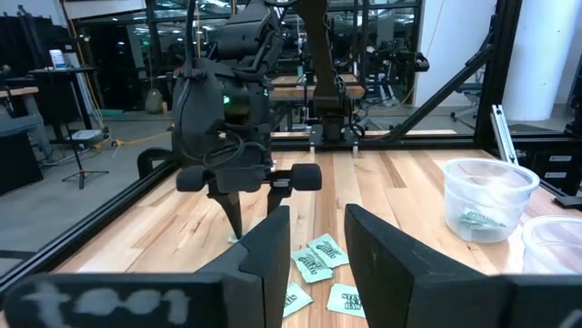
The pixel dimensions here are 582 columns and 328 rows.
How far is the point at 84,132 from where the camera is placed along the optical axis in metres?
3.416

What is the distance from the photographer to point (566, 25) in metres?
3.036

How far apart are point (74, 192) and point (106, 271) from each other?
2.719 metres

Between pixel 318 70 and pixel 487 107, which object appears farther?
pixel 487 107

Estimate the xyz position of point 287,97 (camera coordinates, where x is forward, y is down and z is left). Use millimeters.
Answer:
(1813, -429, 34)

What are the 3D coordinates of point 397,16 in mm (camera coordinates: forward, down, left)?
(2907, -1490, -1039)

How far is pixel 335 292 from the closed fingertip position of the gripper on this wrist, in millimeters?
235

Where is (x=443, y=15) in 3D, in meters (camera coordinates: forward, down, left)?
(3.267, -1.699, -1.679)

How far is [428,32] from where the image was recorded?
3.319m

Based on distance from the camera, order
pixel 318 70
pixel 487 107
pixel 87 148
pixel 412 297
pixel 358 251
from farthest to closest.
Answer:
pixel 87 148 > pixel 487 107 > pixel 318 70 > pixel 358 251 > pixel 412 297

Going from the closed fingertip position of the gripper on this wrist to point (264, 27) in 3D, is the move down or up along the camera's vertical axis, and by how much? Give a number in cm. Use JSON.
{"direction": "up", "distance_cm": 18.1}

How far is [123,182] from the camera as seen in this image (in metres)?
2.674

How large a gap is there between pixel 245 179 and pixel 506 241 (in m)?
0.342

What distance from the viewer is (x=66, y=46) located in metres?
3.520

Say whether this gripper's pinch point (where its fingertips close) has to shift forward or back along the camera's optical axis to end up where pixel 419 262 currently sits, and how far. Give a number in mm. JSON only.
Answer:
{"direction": "back", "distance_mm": 46}

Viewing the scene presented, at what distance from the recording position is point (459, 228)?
0.388 metres

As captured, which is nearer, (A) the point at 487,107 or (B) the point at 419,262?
(B) the point at 419,262

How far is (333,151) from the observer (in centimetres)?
74.5

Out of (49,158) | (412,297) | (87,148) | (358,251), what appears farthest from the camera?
(87,148)

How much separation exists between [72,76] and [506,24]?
4216 mm

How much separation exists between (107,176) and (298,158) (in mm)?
2790

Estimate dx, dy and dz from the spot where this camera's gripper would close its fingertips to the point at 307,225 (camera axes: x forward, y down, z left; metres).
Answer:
(0.327, 0.067, -0.011)

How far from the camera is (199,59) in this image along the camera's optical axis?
28.1cm

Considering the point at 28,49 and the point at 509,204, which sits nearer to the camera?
the point at 509,204

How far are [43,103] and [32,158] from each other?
33.48 inches

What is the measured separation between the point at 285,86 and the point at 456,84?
1373 mm

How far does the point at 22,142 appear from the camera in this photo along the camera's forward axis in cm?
266.7
